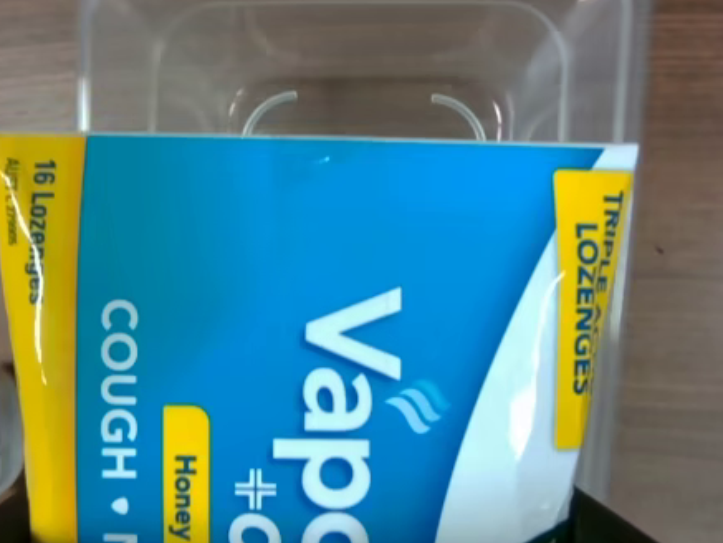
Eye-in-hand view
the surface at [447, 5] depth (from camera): 0.220 m.
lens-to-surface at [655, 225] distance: 0.223 m.
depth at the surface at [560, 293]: 0.069 m.
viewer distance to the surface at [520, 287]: 0.068 m.
